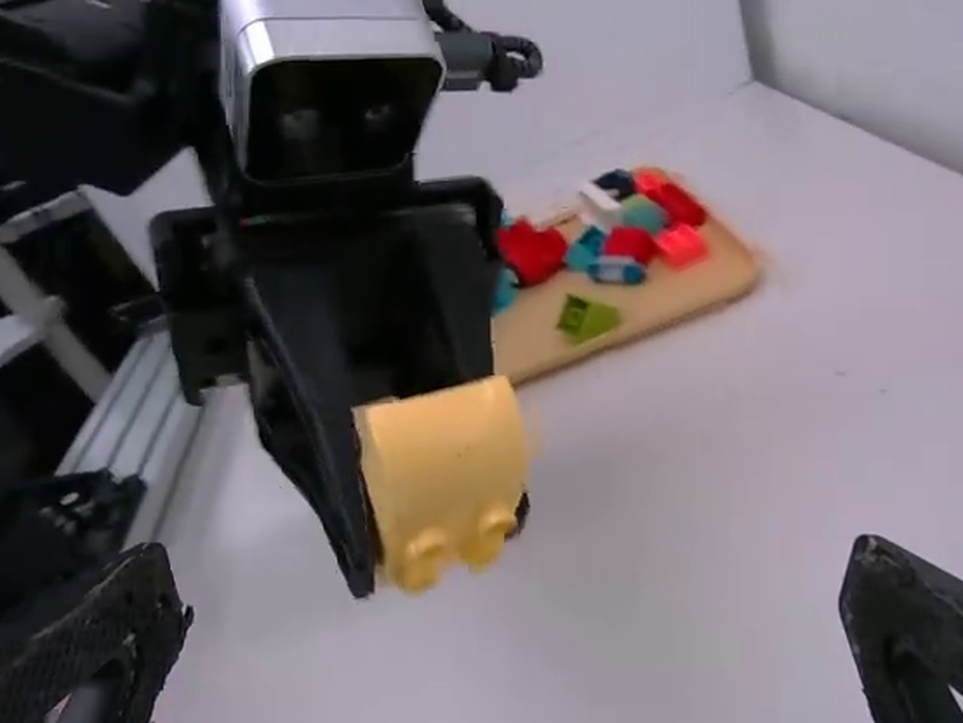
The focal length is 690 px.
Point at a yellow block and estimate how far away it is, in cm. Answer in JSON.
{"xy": [444, 454], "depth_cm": 13.7}
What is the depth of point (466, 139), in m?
0.821
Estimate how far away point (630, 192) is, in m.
0.652
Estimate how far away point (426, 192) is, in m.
0.207
